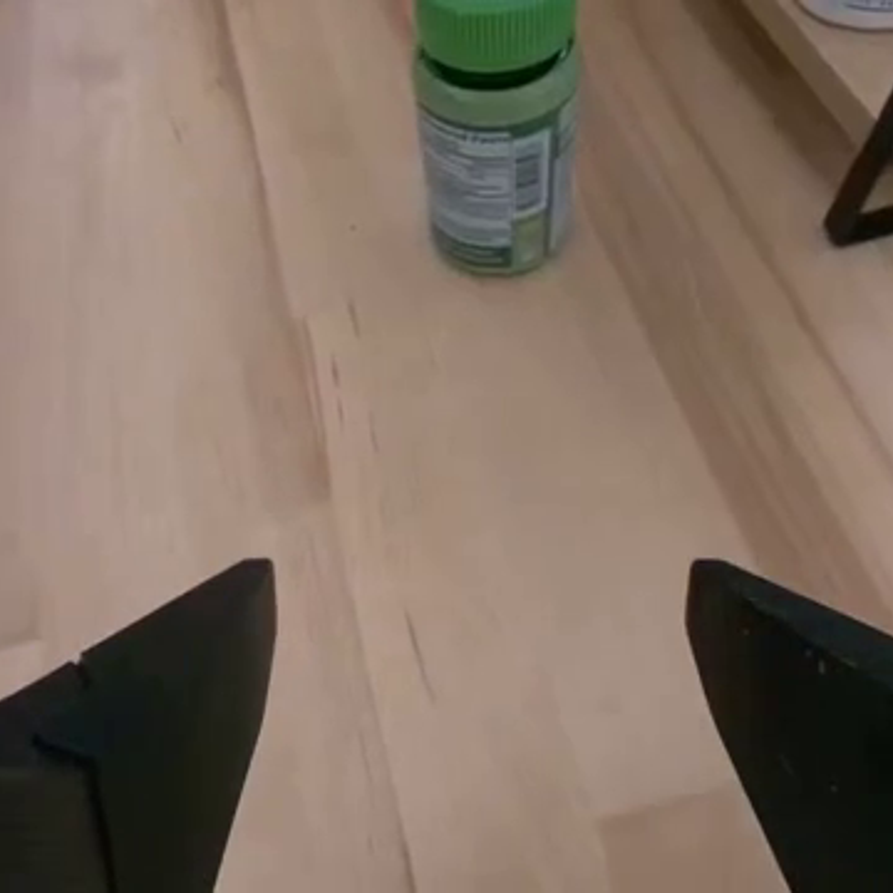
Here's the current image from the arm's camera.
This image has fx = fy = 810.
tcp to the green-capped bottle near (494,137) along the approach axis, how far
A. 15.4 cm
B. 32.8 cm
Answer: A
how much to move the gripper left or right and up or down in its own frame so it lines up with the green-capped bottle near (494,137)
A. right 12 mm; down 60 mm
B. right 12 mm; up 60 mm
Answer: B
